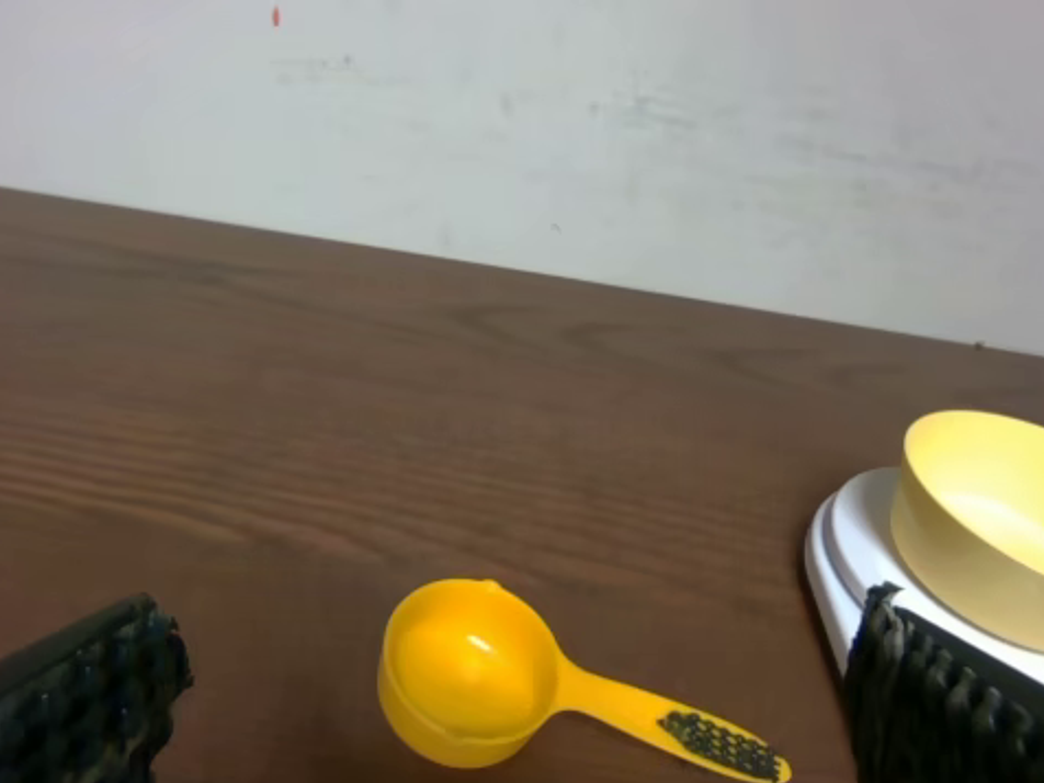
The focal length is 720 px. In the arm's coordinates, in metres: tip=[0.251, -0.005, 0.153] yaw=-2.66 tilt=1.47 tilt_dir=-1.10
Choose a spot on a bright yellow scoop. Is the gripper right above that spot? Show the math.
Bright yellow scoop: pixel (479, 674)
Where the gripper would land: below the image
Error right in the image: about 0.007 m
Error up in the image: about 0.109 m
Image right, in the arm's axes = (cos(yaw), sin(yaw)) = (cos(-2.66), sin(-2.66)) = (-0.886, -0.463)
Image up, in the arm's axes = (-sin(yaw), cos(yaw)) = (0.463, -0.886)
Move = error right * image right + error up * image up = 0.007 * (-0.886, -0.463) + 0.109 * (0.463, -0.886) = (0.044, -0.100) m
Goal = tip + move = (0.251, -0.005) + (0.044, -0.100) = (0.295, -0.105) m
Distance to move = sqrt(0.044^2 + (-0.100)^2) = 0.109 m
Lined up (within 0.02 m)? 0.109 >= 0.02, so no
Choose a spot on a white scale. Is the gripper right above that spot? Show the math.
White scale: pixel (836, 575)
Where the gripper would land: below the image
Error right in the image: about 0.166 m
Error up in the image: about 0.169 m
Image right, in the arm's axes = (cos(yaw), sin(yaw)) = (cos(-2.66), sin(-2.66)) = (-0.886, -0.463)
Image up, in the arm's axes = (-sin(yaw), cos(yaw)) = (0.463, -0.886)
Move = error right * image right + error up * image up = 0.166 * (-0.886, -0.463) + 0.169 * (0.463, -0.886) = (-0.069, -0.227) m
Goal = tip + move = (0.251, -0.005) + (-0.069, -0.227) = (0.182, -0.232) m
Distance to move = sqrt((-0.069)^2 + (-0.227)^2) = 0.237 m
Lined up (within 0.02 m)? 0.237 >= 0.02, so no
